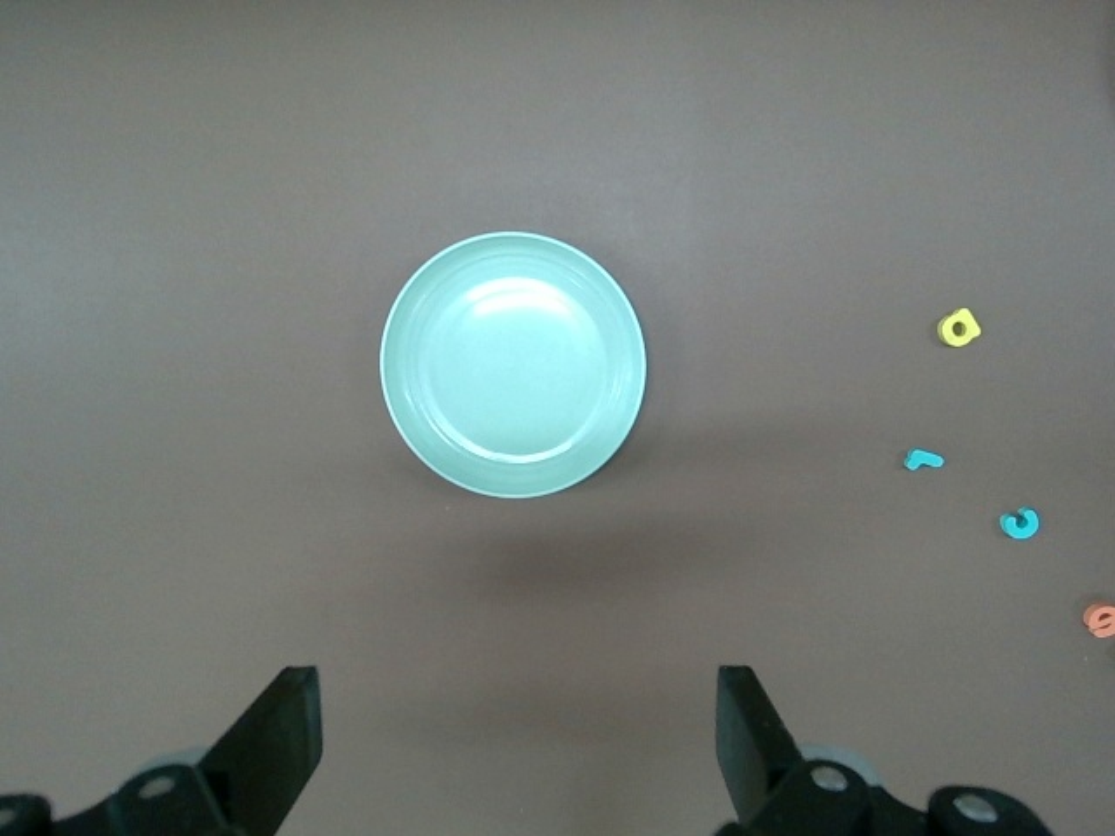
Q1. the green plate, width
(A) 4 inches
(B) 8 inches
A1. (B) 8 inches

